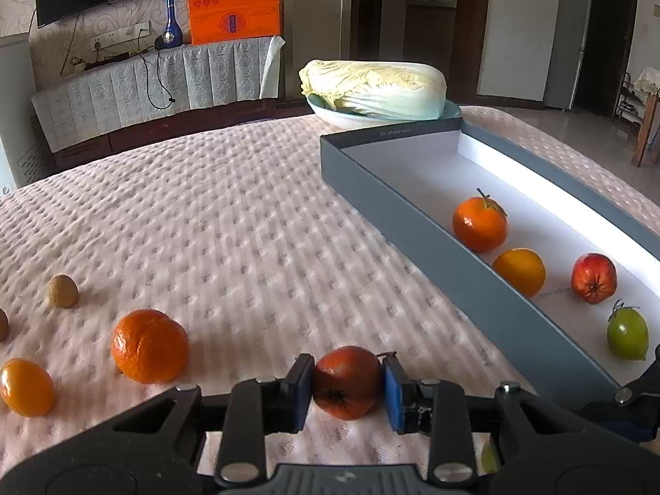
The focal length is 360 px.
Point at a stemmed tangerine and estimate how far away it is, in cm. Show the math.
Pixel: (479, 224)
Edges: (460, 203), (501, 245)
Span in pixels = √((501 − 460)² + (245 − 203)²) = 59 px
Physical span ≈ 4.0 cm
Distance from the camera = focal length × physical span / span in pixels = 360 × 4.0 / 59 = 24.4 cm
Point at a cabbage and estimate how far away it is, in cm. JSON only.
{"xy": [371, 91], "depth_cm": 40.6}
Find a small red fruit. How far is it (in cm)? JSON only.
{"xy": [346, 382], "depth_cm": 13.5}
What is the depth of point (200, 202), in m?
0.29
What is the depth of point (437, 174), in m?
0.33
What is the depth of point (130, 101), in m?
1.27
